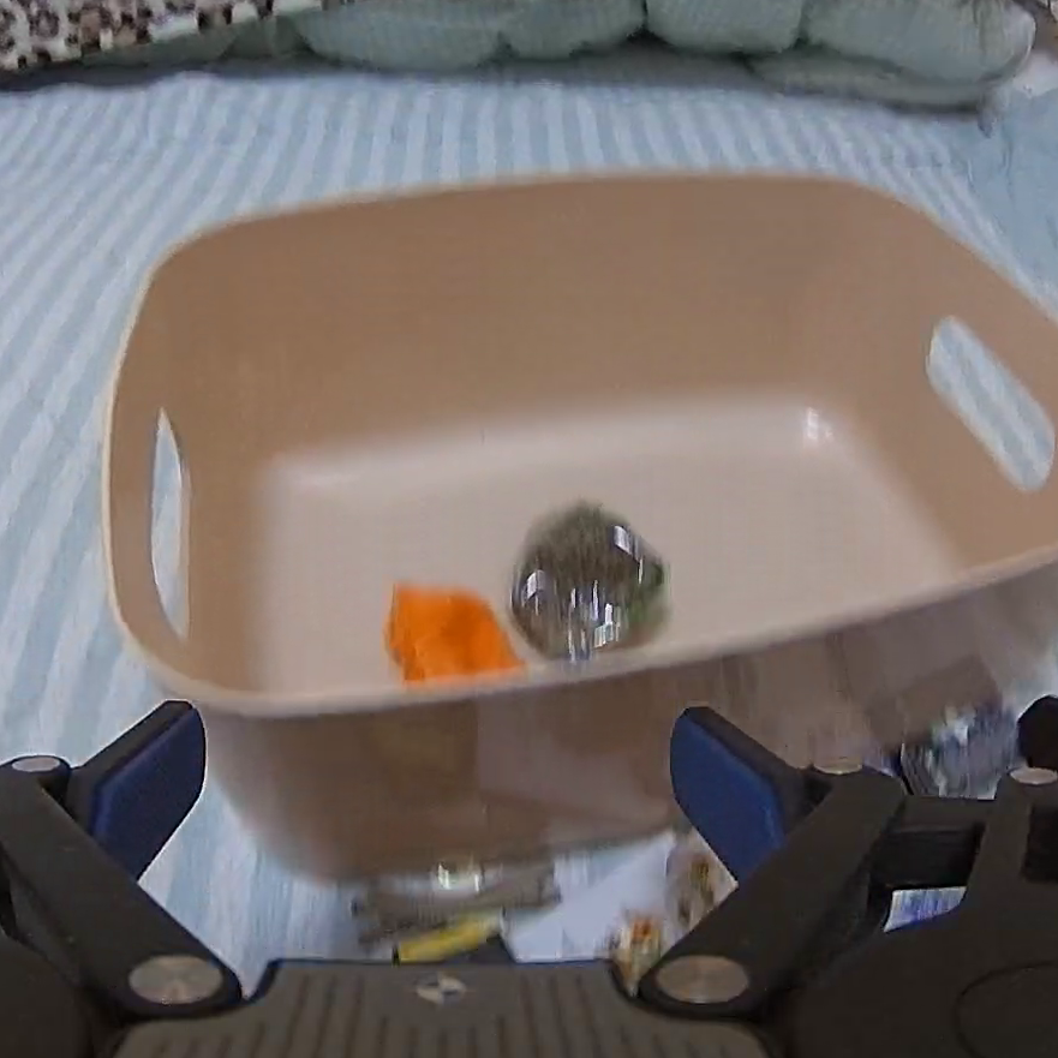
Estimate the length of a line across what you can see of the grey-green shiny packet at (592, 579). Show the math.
Physical size ≈ 5.2 cm
Edge pixels: (531, 646), (636, 534)
Size in pixels = √((636 - 531)² + (646 - 534)²) = 154 px
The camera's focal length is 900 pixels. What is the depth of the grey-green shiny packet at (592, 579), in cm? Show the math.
Depth = focal length × physical size / size in pixels = 900 × 5.2 / 154 = 30.4 cm
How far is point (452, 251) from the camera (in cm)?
31.2
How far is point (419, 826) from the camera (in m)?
0.209
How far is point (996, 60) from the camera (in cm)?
62.6
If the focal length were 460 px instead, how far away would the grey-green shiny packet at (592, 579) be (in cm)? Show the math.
Depth = focal length × physical size / size in pixels = 460 × 5.2 / 154 = 15.5 cm
